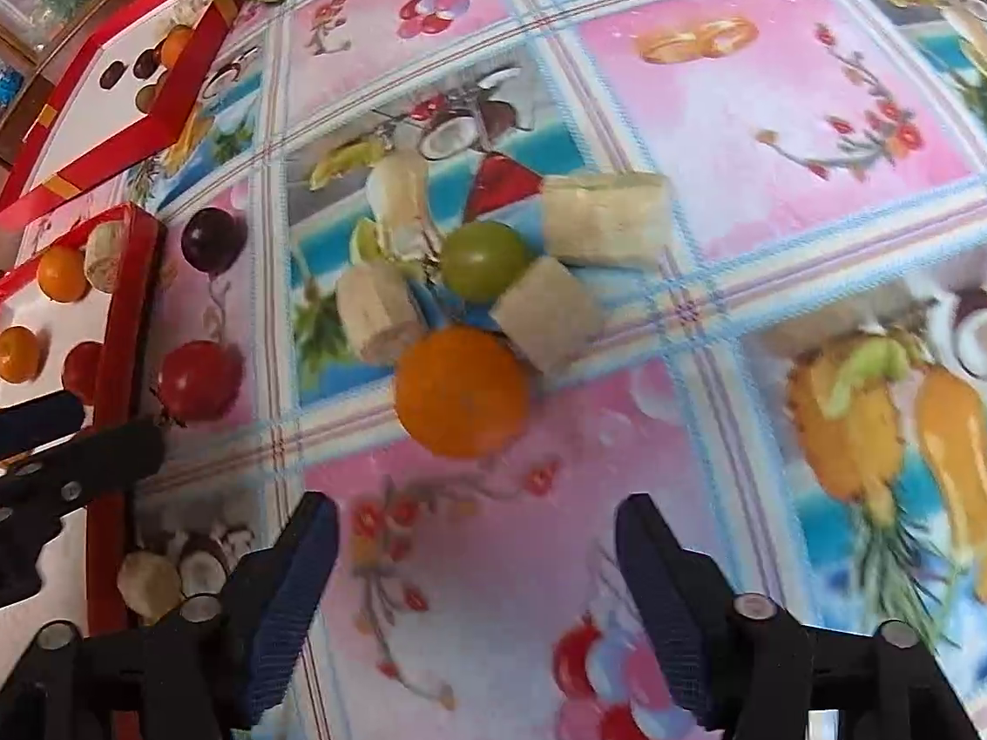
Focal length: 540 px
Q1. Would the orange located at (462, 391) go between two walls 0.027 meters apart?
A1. no

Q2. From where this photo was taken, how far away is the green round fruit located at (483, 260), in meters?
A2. It's roughly 0.153 meters from the lens.

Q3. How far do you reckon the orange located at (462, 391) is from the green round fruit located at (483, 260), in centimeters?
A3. Straight line: 4.2 centimeters.

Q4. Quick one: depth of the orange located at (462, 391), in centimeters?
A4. Close to 13.4 centimeters.

